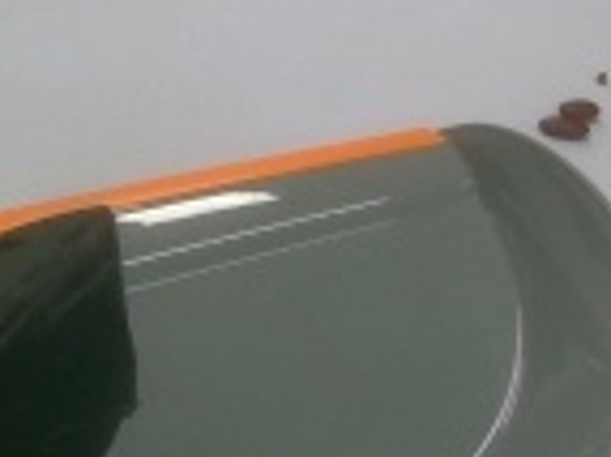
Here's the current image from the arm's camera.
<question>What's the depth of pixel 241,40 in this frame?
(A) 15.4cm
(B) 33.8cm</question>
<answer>B</answer>
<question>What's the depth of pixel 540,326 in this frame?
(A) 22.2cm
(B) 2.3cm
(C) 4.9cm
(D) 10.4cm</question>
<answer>A</answer>
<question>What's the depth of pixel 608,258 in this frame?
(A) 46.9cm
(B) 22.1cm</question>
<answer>B</answer>
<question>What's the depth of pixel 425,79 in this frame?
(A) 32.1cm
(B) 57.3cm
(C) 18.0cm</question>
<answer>A</answer>
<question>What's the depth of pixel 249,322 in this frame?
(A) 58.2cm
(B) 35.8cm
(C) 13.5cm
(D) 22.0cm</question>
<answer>D</answer>
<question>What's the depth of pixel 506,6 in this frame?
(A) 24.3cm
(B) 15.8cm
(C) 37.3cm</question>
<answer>C</answer>
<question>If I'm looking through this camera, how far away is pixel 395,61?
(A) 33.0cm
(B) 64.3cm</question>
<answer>A</answer>
